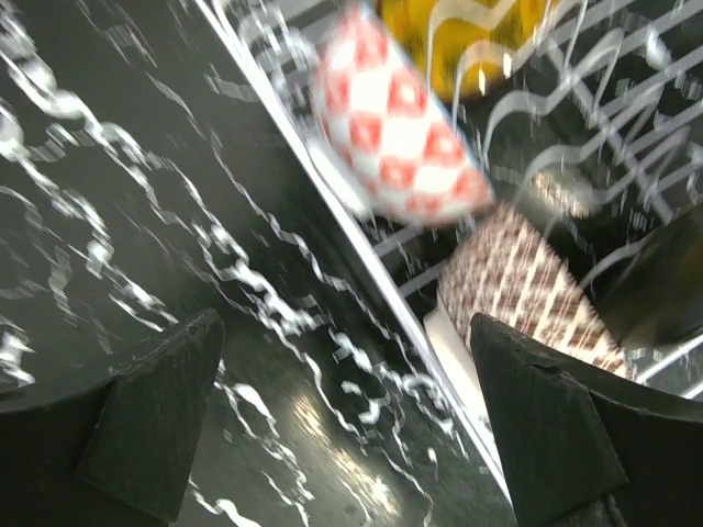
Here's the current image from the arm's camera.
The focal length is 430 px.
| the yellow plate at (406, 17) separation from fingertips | 17.5 cm |
